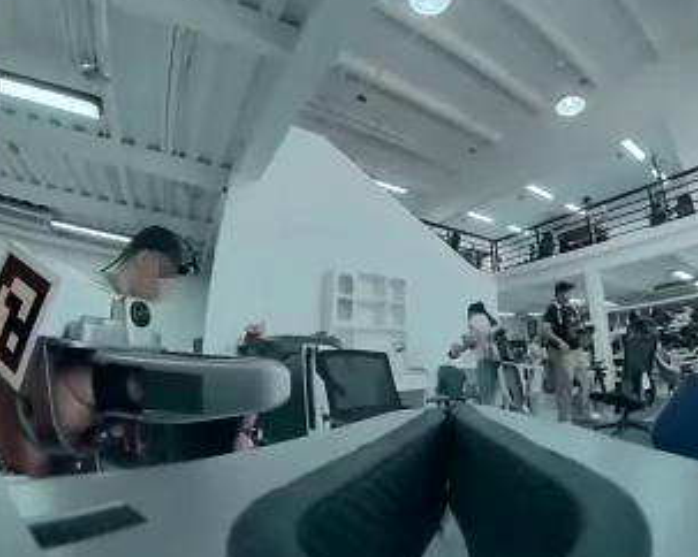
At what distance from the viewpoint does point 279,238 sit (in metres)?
3.491

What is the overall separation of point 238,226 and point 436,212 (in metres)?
7.085

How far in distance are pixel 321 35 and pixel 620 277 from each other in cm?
689.9

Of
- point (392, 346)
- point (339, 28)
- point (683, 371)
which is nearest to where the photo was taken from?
point (339, 28)

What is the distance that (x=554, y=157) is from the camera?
21.146ft

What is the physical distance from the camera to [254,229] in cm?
330.5

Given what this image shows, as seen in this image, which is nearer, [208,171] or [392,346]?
[208,171]

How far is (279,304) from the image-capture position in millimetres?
3349

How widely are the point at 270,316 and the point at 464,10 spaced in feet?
17.873

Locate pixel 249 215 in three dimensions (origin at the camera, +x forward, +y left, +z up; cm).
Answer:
(329.0, 93.1, 56.8)

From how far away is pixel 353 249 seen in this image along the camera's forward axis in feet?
13.565

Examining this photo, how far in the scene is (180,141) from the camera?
3025mm

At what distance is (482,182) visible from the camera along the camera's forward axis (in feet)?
26.465

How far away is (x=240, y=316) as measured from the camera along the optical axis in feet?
10.024

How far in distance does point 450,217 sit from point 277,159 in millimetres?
6218

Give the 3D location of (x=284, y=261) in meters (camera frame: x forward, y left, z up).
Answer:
(3.478, 0.626, 0.161)

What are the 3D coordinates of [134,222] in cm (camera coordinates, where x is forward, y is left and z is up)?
(454.2, 287.9, 66.5)

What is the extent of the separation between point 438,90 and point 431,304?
4.674 m

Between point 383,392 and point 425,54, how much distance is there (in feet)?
19.898

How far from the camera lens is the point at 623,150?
5.719 meters

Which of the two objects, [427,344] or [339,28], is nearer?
[339,28]

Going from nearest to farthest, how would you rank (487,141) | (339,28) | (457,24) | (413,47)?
(339,28)
(457,24)
(413,47)
(487,141)

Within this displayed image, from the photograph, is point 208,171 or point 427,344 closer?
point 208,171
